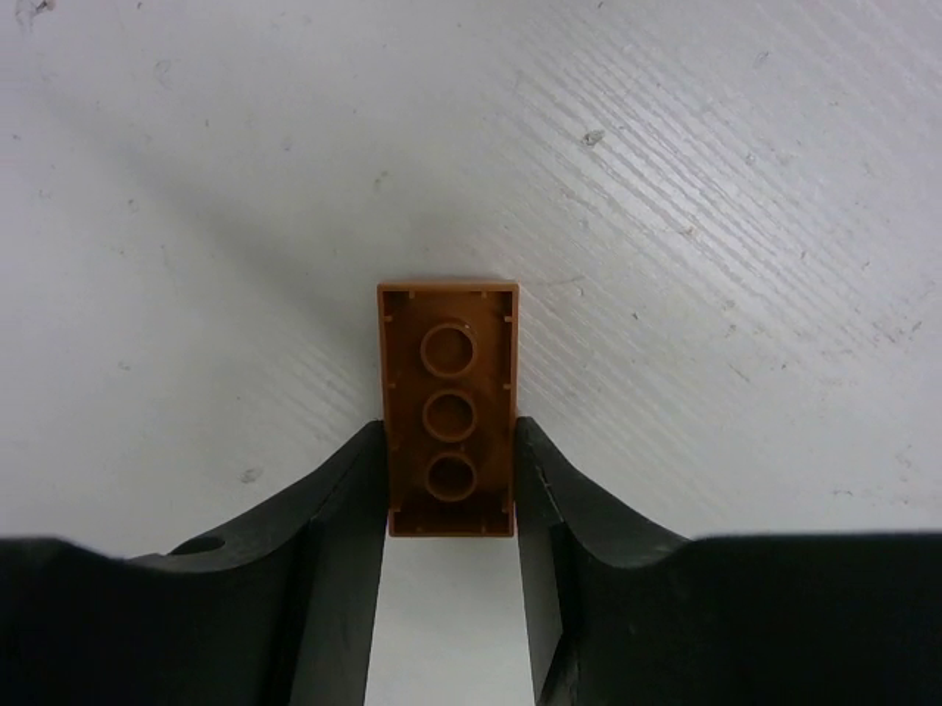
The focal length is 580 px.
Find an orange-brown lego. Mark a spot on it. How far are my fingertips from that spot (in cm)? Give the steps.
Where the fingertips would meet: at (453, 432), depth: about 14.9 cm
Orange-brown lego: at (446, 331), depth: about 13.5 cm
Ahead = object depth - fingertip depth = 13.5 - 14.9 = -1.4 cm
Right of the fingertips: about -0.1 cm
Down from the fingertips: about -2.5 cm
Distance = sqrt(ahead^2 + right^2 + down^2) = sqrt((-1.4)^2 + (-0.1)^2 + (-2.5)^2) = 2.9 cm
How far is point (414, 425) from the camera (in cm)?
14.1
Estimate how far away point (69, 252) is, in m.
0.142
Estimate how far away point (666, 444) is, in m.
0.156
